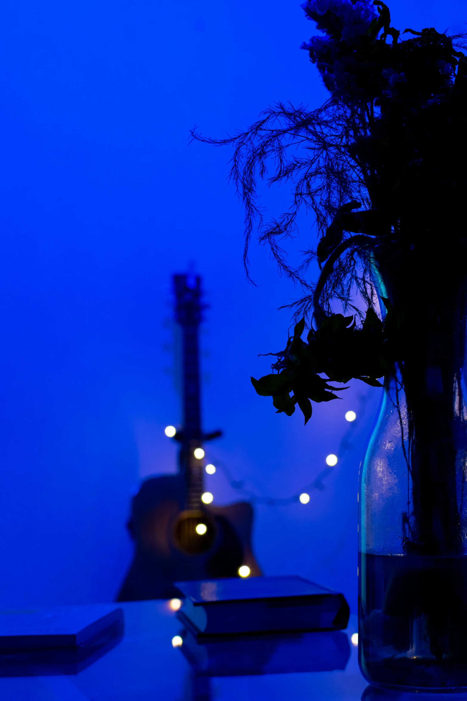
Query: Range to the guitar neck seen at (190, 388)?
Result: 2.36 meters
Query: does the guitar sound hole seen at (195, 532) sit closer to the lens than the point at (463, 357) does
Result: no
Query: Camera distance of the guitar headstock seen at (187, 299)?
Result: 2.39 meters
